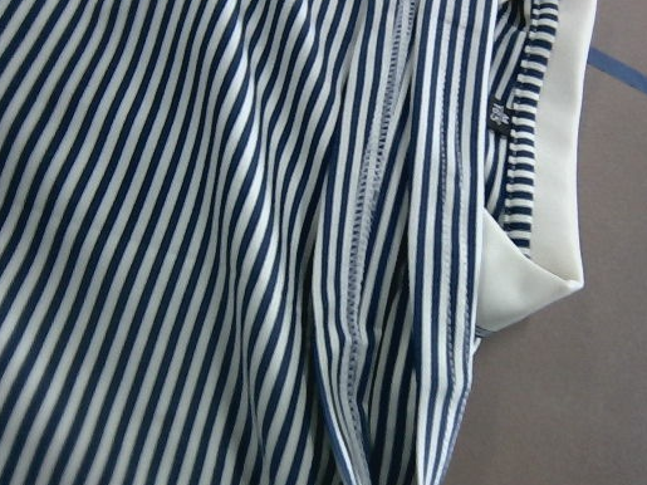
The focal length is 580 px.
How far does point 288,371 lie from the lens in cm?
18.5

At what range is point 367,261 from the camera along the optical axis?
208 mm

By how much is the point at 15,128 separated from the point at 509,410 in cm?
19.9

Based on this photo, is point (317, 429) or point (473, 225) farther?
point (473, 225)

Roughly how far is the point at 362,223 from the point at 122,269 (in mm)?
83

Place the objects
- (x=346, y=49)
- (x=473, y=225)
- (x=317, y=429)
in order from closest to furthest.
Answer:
(x=317, y=429)
(x=473, y=225)
(x=346, y=49)

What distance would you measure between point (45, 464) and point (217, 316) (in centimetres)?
6.5

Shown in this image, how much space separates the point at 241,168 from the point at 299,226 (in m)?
0.031

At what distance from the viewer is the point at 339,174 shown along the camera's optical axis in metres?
0.213

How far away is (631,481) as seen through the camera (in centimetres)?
21.9

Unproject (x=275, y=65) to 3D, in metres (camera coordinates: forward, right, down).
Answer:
(0.224, -0.018, -0.068)

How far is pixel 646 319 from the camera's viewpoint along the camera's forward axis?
0.239m

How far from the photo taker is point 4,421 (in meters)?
0.173

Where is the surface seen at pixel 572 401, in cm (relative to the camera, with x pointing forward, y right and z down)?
(22.2, 9.7, 6.2)

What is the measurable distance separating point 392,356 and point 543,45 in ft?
0.494

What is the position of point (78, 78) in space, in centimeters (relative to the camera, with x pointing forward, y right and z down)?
(20.6, -8.5, -5.7)

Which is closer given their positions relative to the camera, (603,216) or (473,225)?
(473,225)

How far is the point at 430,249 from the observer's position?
0.204m

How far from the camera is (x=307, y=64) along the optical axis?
219mm

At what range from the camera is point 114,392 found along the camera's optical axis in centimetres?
18.1

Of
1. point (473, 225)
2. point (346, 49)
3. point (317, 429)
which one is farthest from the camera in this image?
point (346, 49)

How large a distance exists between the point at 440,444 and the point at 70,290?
127 millimetres

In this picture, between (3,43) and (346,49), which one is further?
(346,49)
